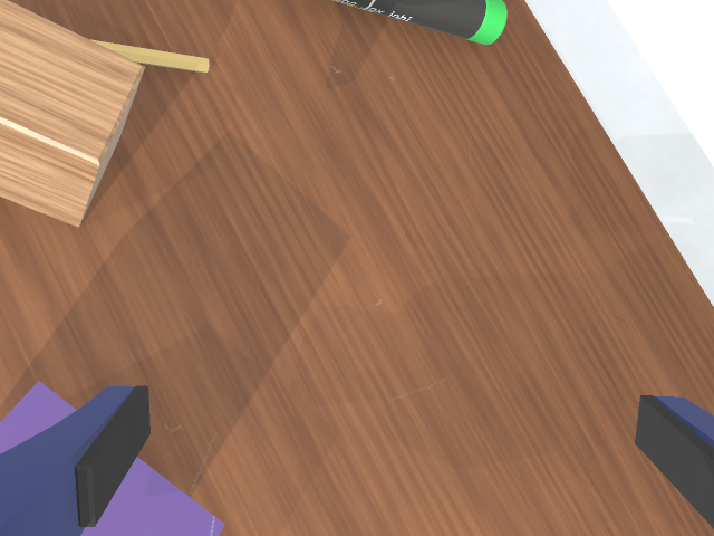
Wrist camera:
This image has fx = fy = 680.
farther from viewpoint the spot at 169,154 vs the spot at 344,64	spot at 344,64
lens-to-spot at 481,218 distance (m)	0.263
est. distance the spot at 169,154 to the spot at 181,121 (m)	0.014
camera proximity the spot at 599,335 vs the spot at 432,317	spot at 432,317
